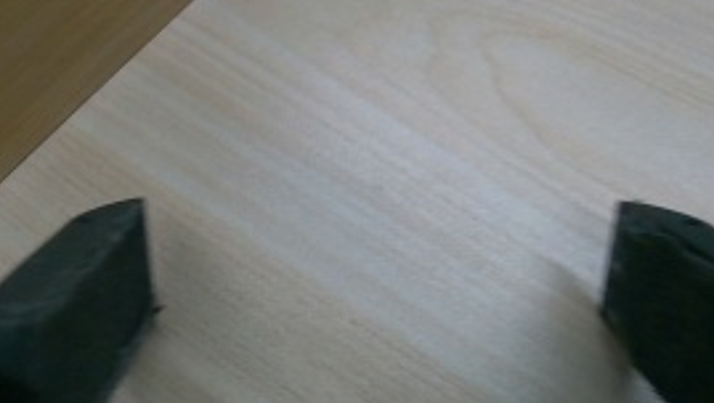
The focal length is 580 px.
Q: Depth of the point at <386, 184> from the viewer?
A: about 114 mm
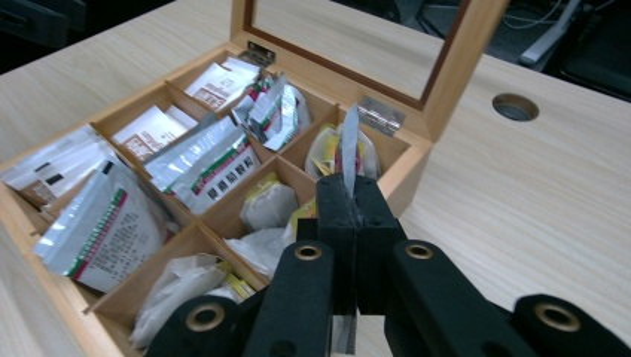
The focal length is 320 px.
Q: Depth of the point at <542, 214> from the viewer?
A: about 279 mm
